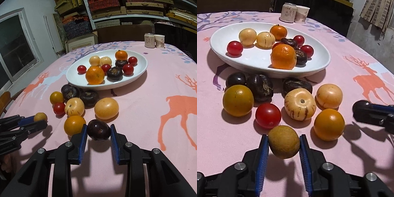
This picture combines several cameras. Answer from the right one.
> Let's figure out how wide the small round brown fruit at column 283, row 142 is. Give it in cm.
2.4
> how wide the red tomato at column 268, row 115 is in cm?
2.9
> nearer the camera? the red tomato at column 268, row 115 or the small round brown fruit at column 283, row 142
small round brown fruit
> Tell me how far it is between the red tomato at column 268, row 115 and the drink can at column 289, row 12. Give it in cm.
56.7
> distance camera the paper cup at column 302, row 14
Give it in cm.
57.5
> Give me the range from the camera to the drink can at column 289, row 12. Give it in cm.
54.3
